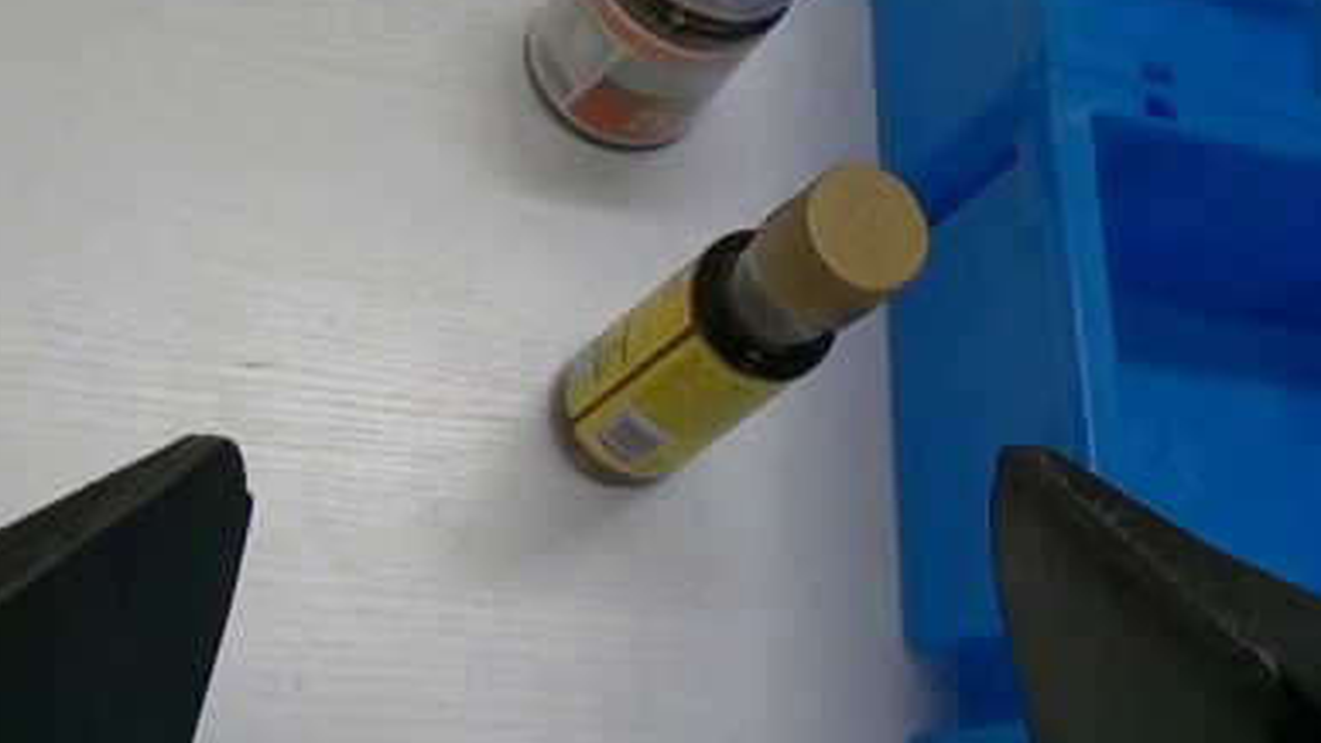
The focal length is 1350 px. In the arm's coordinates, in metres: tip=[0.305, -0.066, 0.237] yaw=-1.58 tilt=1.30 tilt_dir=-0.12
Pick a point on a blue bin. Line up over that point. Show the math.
Blue bin: pixel (1226, 258)
Going straight down, the gripper lands at: (308, 697)
Error right in the image ≈ 0.280 m
Error up in the image ≈ 0.151 m
Image right, in the arm's axes = (cos(yaw), sin(yaw)) = (cos(-1.58), sin(-1.58)) = (-0.009, -1.000)
Image up, in the arm's axes = (-sin(yaw), cos(yaw)) = (1.000, -0.009)
Move = error right * image right + error up * image up = 0.280 * (-0.009, -1.000) + 0.151 * (1.000, -0.009) = (0.148, -0.281) m
New position = tip + move = (0.305, -0.066) + (0.148, -0.281) = (0.453, -0.347) m
Distance to move = sqrt(0.148^2 + (-0.281)^2) = 0.318 m
Already lined up (within 0.02 m)? 0.318 >= 0.02, so no
